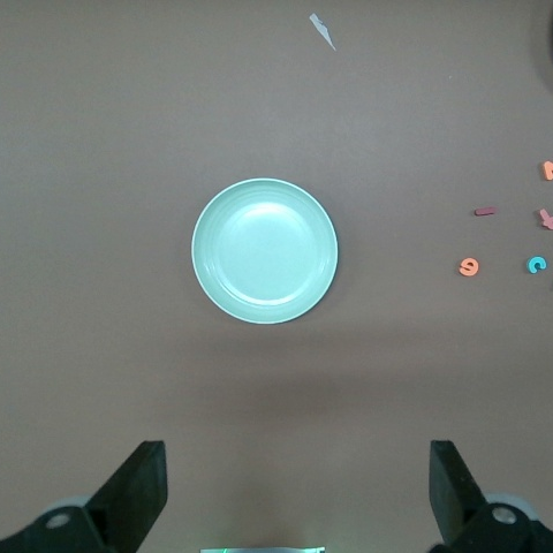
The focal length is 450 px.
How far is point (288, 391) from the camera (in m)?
0.658
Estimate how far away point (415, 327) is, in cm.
64.8
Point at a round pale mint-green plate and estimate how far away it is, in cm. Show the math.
Location: (263, 247)
Edges: (191, 251), (336, 251)
Apparent size = 336 - 191 = 145 px
True size ≈ 19.6 cm
Depth = focal length × true size / apparent size = 450 × 19.6 / 145 = 60.8 cm
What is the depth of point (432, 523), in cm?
69.2
